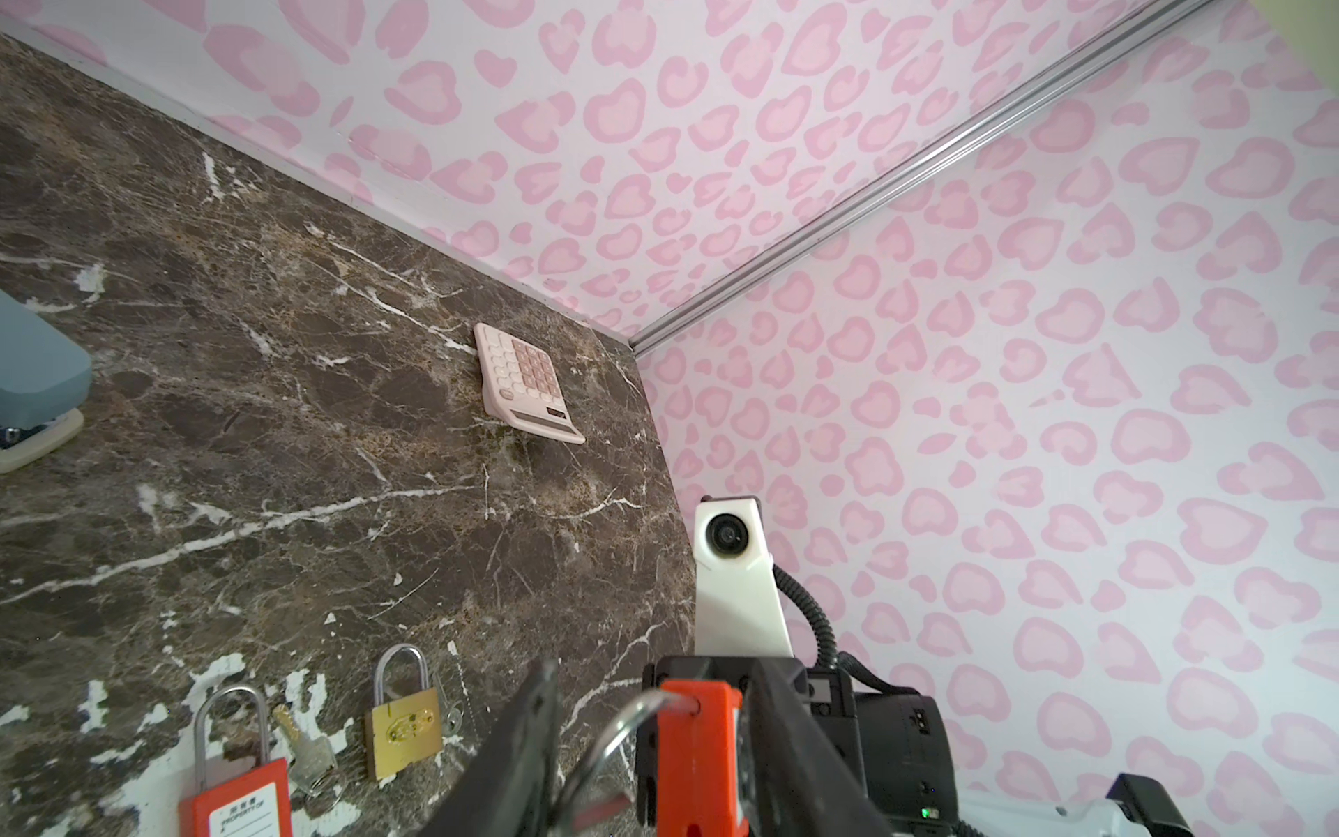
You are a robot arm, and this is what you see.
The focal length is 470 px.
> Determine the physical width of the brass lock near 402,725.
4.7 cm wide.
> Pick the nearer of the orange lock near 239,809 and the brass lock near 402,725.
The orange lock is closer.
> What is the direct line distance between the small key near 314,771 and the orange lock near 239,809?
Estimated: 4.5 cm.
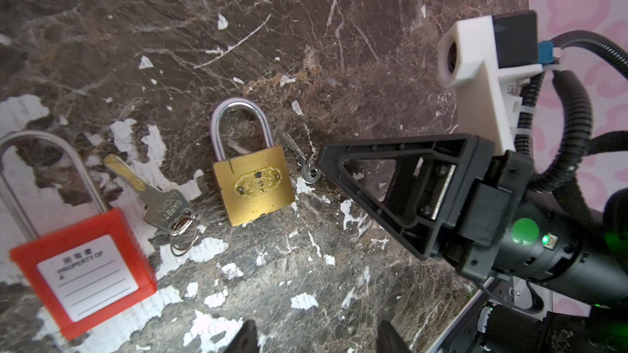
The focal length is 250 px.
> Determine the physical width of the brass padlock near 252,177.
4.5 cm wide.
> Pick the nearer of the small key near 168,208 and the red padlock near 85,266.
The red padlock is closer.
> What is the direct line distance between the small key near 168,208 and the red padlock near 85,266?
Estimated: 4.4 cm.
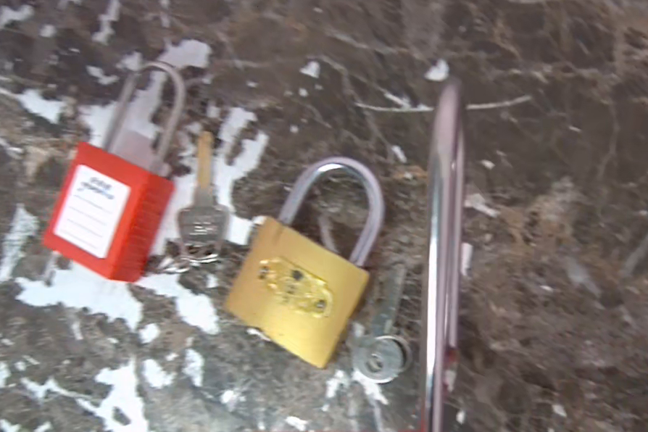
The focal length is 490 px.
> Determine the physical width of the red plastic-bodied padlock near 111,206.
4.1 cm wide.
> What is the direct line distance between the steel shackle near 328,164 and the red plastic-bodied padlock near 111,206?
Estimated: 9.2 cm.
